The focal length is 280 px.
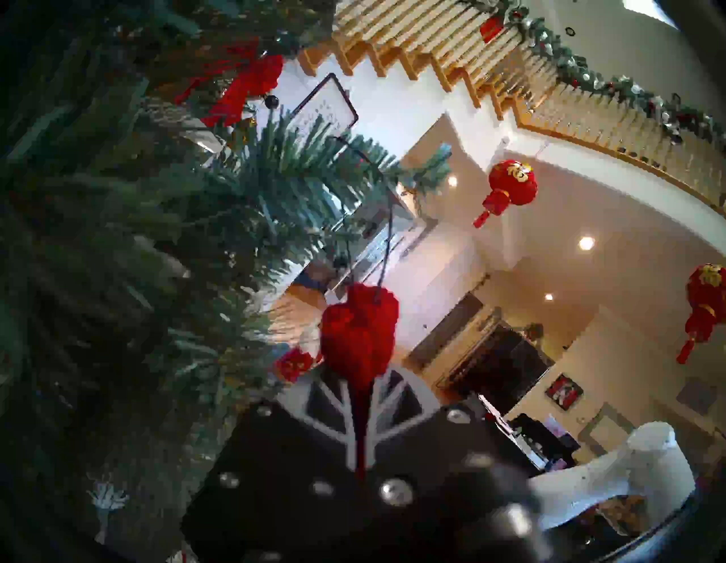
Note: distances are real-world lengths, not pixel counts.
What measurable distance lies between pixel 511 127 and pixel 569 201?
32.40 inches

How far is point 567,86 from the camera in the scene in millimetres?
2180

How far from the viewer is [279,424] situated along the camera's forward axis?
74 mm

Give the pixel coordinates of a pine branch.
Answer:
(299, 172)

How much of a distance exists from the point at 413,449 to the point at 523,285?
557.2 centimetres

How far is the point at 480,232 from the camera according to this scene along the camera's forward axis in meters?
3.501

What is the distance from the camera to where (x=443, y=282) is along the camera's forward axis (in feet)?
13.228

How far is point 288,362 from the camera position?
62.2 cm

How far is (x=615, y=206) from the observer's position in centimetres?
173.6

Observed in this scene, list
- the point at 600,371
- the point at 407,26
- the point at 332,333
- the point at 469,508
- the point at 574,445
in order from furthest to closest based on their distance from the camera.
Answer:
the point at 600,371
the point at 574,445
the point at 407,26
the point at 332,333
the point at 469,508

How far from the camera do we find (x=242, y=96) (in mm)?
750

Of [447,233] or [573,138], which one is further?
[447,233]

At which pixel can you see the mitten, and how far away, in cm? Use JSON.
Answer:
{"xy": [359, 334], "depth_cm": 10.2}

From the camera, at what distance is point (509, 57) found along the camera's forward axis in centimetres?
191.8

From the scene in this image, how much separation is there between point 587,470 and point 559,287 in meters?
4.125

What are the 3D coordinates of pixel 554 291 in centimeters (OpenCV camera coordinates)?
(291.9, 13.2, 393.6)

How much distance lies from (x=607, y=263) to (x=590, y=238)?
0.352m

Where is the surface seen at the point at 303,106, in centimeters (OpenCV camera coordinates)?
(-31.0, -92.7, 136.5)

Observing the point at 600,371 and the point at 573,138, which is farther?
the point at 600,371
